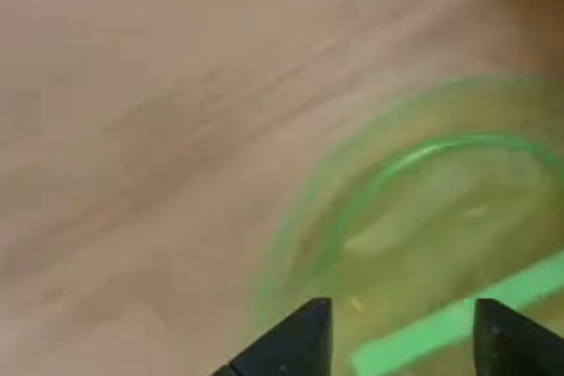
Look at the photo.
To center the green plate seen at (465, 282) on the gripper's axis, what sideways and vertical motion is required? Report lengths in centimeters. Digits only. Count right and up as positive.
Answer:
(2.6, -2.6)
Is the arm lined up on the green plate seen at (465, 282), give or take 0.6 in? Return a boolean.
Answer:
false
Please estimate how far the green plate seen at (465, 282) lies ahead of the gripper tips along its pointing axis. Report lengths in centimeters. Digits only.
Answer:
7.4
